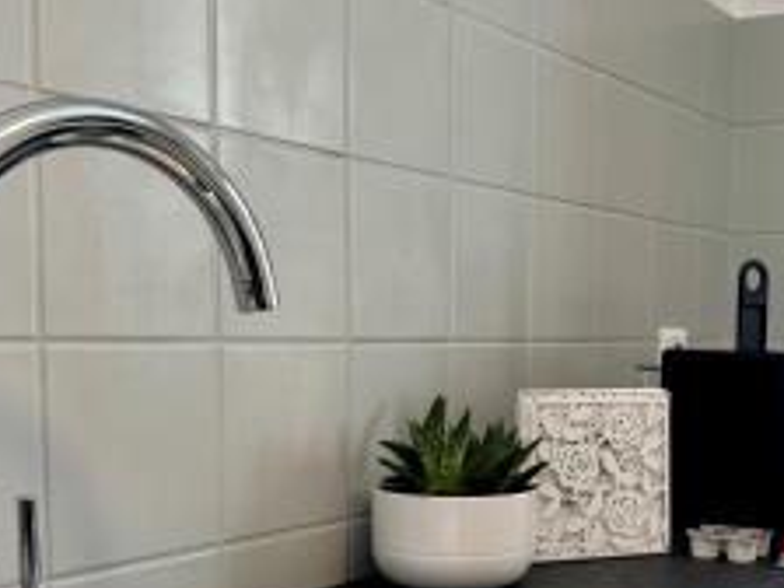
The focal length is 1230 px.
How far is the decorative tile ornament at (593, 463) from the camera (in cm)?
117.6
